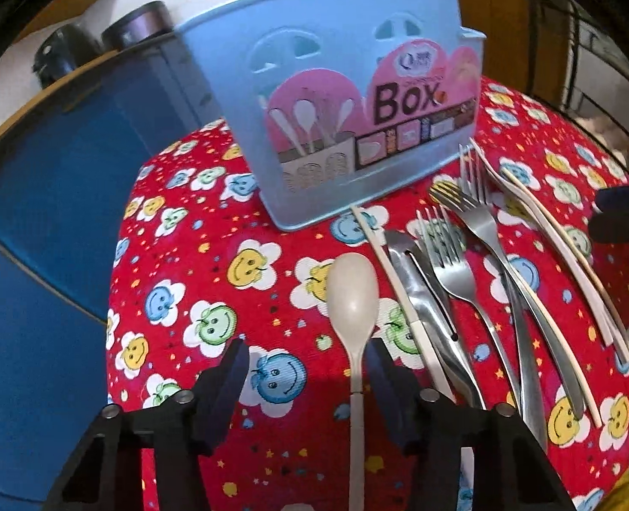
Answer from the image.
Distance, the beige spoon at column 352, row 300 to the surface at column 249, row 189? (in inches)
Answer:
5.4in.
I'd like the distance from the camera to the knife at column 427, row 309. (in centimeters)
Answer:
12.3cm.
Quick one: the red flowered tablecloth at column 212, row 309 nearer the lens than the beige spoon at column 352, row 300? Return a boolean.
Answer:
False
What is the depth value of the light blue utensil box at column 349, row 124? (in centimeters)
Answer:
12.9cm.
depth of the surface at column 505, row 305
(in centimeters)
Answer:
11.4cm.
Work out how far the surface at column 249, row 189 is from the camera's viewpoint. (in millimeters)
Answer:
215mm.
